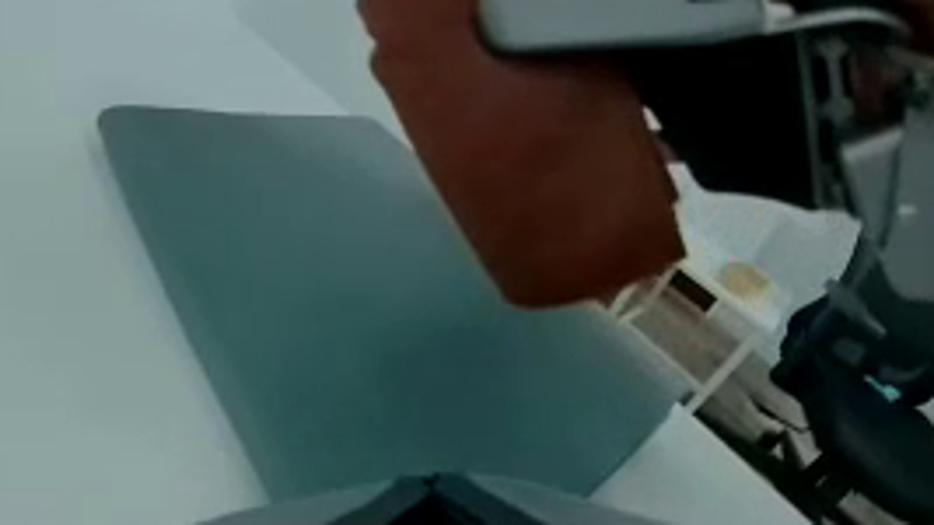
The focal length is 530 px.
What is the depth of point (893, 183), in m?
0.107
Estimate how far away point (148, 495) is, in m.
0.102
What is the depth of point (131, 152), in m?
0.182
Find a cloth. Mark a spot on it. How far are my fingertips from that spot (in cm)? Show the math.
Where the fingertips would meet: pixel (483, 463), depth ≈ 11.0 cm
Cloth: pixel (543, 162), depth ≈ 15.1 cm
Forward = object depth - fingertip depth = 15.1 - 11.0 = 4.1 cm
Right of the fingertips ≈ 2.0 cm
Down from the fingertips ≈ -7.0 cm
Straight-line distance = √(forward² + right² + down²) = √(4.1² + 2.0² + (-7.0)²) = 8.4 cm
